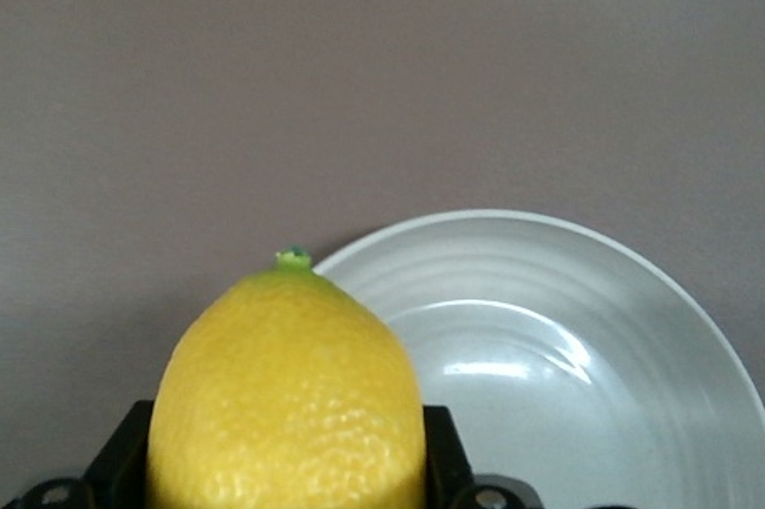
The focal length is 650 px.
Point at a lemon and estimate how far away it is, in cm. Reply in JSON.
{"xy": [287, 451], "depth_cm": 11.6}
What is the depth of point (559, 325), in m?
0.23
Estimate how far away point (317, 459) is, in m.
0.12
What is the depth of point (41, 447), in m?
0.21
